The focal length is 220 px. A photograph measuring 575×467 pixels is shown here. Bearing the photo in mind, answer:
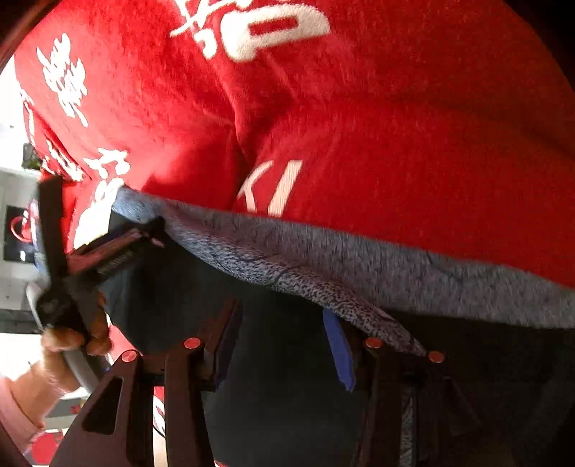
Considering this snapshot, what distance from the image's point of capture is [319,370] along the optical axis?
0.394 ft

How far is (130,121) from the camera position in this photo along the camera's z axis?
21.2cm

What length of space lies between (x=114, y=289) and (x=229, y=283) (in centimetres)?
21.1

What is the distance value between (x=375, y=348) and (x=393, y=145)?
13.1 centimetres

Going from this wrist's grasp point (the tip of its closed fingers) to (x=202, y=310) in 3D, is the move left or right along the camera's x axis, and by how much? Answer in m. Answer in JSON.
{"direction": "left", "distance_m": 0.069}

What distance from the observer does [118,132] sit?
23.8cm

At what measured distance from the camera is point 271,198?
0.602 feet

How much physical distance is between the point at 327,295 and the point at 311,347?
4.5cm

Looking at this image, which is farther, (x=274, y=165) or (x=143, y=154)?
(x=143, y=154)

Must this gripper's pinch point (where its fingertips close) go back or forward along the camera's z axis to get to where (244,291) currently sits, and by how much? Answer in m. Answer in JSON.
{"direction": "forward", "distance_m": 0.030}

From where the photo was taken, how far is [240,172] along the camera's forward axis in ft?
0.746

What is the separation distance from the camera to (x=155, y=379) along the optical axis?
0.206 feet

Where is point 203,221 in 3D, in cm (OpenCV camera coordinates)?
(-7.3, -2.1, 19.5)

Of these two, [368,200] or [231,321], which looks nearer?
[231,321]

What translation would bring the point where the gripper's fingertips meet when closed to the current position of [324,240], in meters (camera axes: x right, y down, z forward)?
(0.026, -0.038, 0.016)

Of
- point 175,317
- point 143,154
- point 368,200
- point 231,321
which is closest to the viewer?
point 231,321

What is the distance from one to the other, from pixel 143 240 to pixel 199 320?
0.315ft

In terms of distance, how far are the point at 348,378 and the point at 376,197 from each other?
4.35 inches

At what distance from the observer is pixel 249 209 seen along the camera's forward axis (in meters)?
0.197

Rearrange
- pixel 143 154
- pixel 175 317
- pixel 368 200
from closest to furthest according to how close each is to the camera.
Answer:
1. pixel 368 200
2. pixel 175 317
3. pixel 143 154

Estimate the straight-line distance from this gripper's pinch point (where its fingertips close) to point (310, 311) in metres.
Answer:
0.019

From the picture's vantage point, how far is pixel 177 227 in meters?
0.188

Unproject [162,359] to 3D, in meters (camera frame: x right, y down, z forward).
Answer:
(-0.049, 0.047, 0.071)

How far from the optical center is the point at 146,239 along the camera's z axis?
189 mm

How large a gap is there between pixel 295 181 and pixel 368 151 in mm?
62

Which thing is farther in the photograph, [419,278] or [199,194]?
[199,194]

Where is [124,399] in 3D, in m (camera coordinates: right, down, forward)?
(-0.052, 0.051, 0.044)
